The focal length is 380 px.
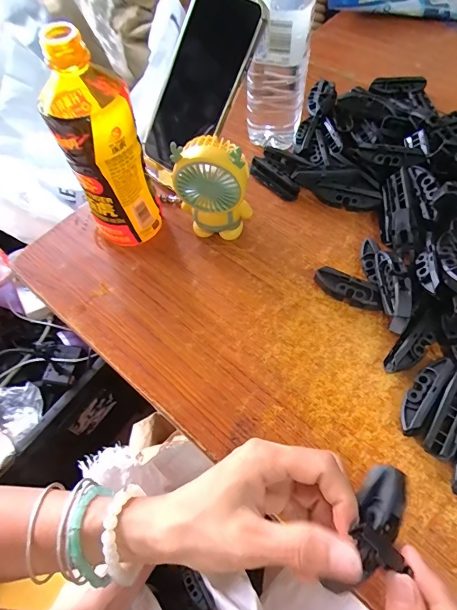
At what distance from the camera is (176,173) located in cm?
33.3

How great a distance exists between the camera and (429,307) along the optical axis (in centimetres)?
32.9

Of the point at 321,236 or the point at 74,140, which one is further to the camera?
the point at 321,236

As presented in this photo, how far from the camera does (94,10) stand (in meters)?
1.448

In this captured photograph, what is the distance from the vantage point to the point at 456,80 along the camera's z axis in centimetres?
53.1

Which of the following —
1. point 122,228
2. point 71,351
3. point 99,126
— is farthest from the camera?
point 71,351

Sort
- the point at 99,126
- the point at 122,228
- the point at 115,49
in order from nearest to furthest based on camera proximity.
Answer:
the point at 99,126
the point at 122,228
the point at 115,49

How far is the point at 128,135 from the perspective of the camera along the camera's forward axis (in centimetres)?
31.4

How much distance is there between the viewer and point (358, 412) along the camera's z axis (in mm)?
310

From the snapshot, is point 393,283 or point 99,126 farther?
point 393,283

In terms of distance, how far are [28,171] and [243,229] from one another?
0.411 metres

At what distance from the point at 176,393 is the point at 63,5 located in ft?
4.154

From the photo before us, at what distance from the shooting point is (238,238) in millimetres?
406

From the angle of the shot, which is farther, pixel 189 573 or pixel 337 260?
pixel 189 573

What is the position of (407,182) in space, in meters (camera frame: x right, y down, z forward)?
(0.182, -0.124, 0.382)

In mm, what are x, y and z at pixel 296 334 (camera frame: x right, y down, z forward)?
(63, 27, 348)

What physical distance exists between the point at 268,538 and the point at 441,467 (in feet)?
0.582

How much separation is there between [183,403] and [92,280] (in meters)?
0.163

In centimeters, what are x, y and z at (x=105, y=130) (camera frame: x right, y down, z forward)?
(-9.5, -13.6, 29.3)

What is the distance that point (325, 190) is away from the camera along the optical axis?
42.0 centimetres

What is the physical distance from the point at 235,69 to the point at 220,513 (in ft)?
1.195

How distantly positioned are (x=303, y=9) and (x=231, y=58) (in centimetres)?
8.2

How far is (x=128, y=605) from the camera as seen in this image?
400 millimetres
